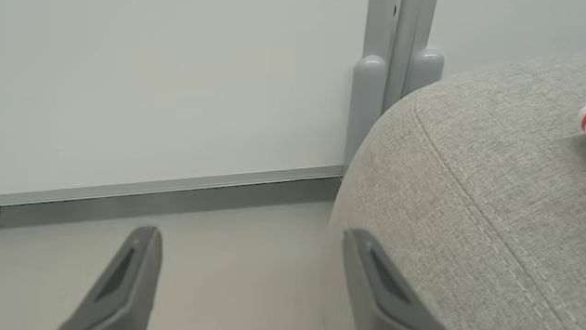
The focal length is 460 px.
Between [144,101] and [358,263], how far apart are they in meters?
0.501

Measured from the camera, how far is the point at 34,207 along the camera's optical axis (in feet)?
2.253

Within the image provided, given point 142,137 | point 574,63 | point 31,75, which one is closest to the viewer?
point 574,63

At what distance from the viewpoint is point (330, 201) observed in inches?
27.93

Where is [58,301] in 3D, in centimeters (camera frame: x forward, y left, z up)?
(54.4, 30.2, -17.6)

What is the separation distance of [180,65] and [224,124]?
95 millimetres

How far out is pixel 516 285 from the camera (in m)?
0.187

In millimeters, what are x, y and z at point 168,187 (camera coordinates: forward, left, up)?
(629, 176, -32)

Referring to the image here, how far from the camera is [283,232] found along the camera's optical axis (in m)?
0.653

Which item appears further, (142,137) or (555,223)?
(142,137)

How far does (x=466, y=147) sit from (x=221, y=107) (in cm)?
37.5

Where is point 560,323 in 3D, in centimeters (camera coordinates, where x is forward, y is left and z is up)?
(17.0, -9.5, -5.7)

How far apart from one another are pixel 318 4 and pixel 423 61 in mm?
152

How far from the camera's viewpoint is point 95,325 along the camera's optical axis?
0.075m

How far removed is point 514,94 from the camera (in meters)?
0.271

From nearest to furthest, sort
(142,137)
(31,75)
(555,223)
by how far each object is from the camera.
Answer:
(555,223)
(31,75)
(142,137)

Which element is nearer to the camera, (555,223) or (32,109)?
(555,223)

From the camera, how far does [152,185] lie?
0.623m

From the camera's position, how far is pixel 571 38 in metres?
0.609

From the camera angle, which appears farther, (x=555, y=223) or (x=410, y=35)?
(x=410, y=35)

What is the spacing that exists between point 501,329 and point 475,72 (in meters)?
0.183

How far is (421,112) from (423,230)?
0.284 ft

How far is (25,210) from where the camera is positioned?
68.3 centimetres
